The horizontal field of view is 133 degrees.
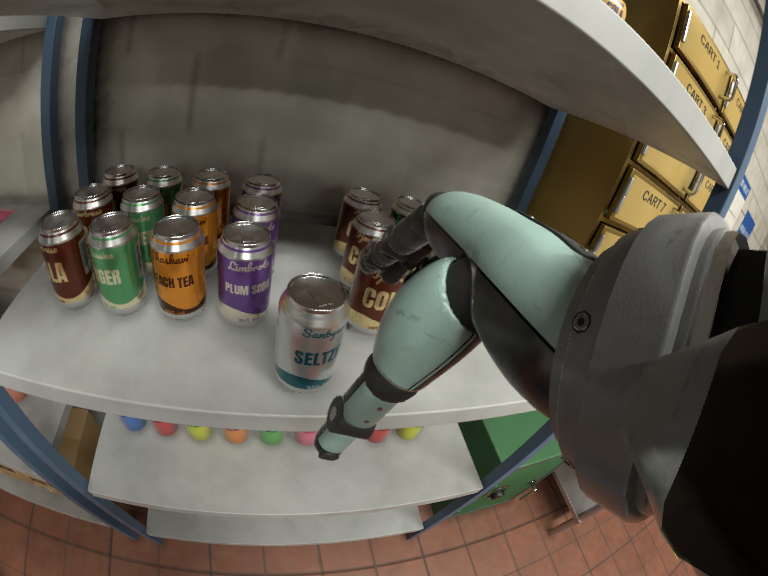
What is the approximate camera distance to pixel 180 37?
1.263 feet

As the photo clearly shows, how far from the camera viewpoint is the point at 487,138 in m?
0.641

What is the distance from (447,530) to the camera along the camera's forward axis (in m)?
1.106

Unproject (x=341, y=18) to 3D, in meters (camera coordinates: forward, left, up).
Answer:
(0.346, 0.058, 0.369)

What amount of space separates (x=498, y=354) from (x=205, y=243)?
0.429 metres

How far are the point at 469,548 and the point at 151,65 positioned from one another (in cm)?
179.6

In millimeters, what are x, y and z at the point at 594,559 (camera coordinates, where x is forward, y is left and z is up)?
(1003, -1041, -1342)

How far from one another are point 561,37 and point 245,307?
0.401m

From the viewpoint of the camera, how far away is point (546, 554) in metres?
1.037

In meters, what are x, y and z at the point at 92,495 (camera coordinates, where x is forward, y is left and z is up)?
(0.414, 0.631, -0.449)

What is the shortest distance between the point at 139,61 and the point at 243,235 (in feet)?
1.516

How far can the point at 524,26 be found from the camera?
179mm

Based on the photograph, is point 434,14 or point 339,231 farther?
point 339,231

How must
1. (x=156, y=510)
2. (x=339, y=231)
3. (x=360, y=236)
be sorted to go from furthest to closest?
(x=156, y=510) → (x=339, y=231) → (x=360, y=236)

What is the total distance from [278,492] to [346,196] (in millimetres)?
604

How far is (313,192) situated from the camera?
0.641 m

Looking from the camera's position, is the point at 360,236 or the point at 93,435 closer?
the point at 360,236

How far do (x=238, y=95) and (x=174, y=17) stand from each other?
0.209m

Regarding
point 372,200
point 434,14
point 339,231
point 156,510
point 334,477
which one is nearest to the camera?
point 434,14

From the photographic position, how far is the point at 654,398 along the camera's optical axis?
2.2cm

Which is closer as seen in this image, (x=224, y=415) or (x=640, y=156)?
(x=224, y=415)

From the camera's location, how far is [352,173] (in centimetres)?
63.5

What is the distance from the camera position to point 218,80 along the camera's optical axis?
45.8cm
